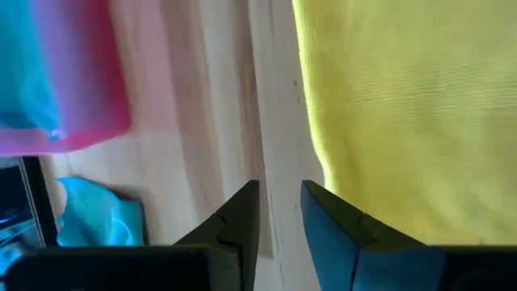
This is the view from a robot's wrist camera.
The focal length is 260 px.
From the hand's current position, the light blue towel seen at (x=101, y=219) is to the left.
The forward distance from the fingertips along the approach axis to the light blue towel seen at (x=101, y=219) is 18.2 centimetres.
The in-plane displacement between the gripper axis and the soft yellow microfiber cloth seen at (x=409, y=60) amounts to 7.1 centimetres to the right and 5.2 centimetres up.
In the wrist camera image, pointing straight at the light blue towel seen at (x=101, y=219) requires the gripper to move down.
Along the tool axis, the soft yellow microfiber cloth seen at (x=409, y=60) sits beyond the tool tip by 5.3 centimetres.
